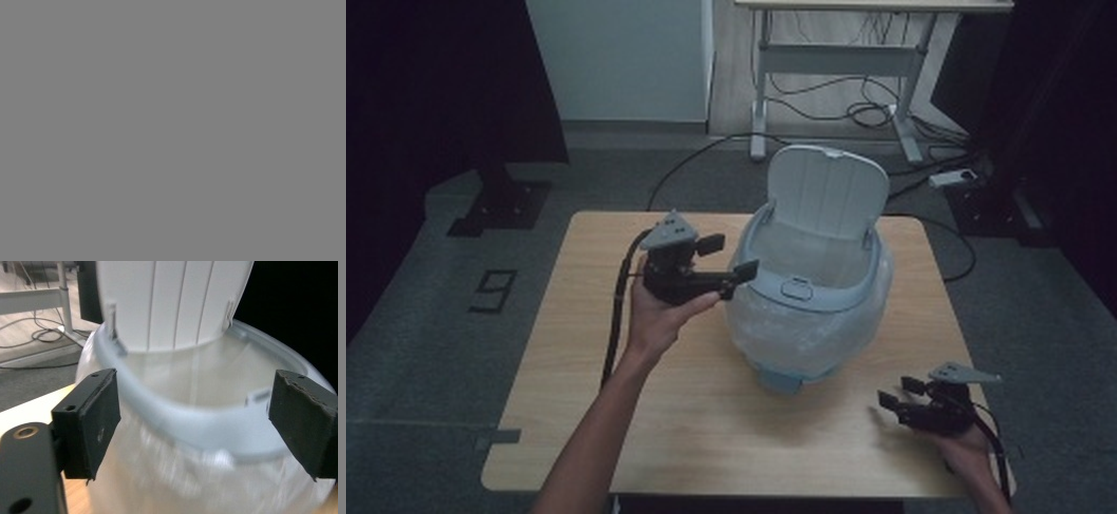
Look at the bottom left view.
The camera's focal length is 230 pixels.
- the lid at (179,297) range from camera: 0.23 meters
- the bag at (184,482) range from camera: 0.12 meters
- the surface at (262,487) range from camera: 0.13 meters
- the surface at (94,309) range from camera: 1.92 meters
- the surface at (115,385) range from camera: 0.11 meters
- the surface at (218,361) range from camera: 0.26 meters
